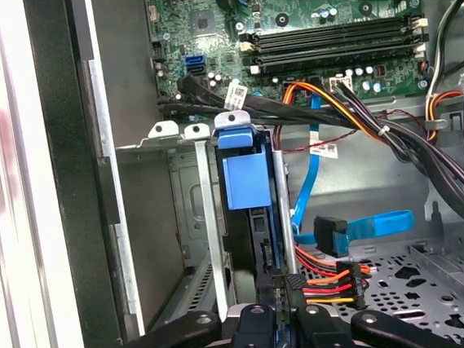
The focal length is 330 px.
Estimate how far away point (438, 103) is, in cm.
27.1
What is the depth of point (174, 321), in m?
0.104
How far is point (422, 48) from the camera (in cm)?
26.7
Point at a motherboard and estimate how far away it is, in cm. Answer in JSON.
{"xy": [264, 27], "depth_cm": 29.0}
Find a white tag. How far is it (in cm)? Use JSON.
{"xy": [237, 92], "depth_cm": 22.3}
